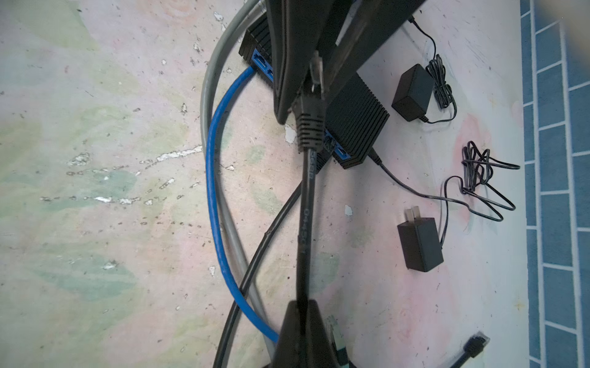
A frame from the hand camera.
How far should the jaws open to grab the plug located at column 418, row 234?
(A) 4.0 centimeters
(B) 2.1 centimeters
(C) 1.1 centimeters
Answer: (A)
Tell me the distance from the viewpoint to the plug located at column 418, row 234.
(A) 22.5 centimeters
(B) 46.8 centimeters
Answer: (A)
